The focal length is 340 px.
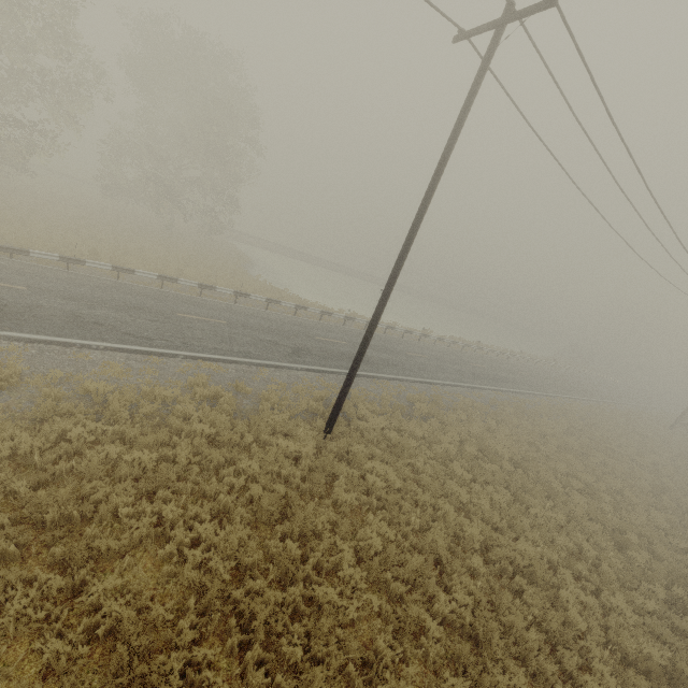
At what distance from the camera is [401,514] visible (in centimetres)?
906

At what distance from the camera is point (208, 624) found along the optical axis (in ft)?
18.4

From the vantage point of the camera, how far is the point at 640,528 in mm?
13398

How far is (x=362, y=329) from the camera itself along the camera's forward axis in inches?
1062

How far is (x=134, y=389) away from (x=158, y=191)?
24.9 m

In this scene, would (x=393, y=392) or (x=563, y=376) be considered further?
(x=563, y=376)

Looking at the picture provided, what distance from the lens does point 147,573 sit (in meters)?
6.08

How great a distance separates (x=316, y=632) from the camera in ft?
19.6

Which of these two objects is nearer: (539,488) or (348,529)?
(348,529)

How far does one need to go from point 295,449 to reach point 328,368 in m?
6.84

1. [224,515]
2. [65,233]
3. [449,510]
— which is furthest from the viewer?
[65,233]

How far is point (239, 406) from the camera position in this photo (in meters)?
11.4

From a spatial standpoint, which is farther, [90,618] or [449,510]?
[449,510]

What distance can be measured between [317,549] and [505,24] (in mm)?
12381

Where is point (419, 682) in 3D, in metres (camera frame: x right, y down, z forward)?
(1.34, 5.97, 6.07)

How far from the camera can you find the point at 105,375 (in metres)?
10.3

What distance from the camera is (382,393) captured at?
16.1 m

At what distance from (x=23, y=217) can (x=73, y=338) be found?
15.3 m

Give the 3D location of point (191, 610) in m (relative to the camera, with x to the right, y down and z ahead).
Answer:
(-2.47, 4.31, 5.58)

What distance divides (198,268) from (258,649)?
989 inches

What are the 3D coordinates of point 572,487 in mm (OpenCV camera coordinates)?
(9712, 6101, 14625)

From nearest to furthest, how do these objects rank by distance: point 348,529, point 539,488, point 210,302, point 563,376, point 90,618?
1. point 90,618
2. point 348,529
3. point 539,488
4. point 210,302
5. point 563,376
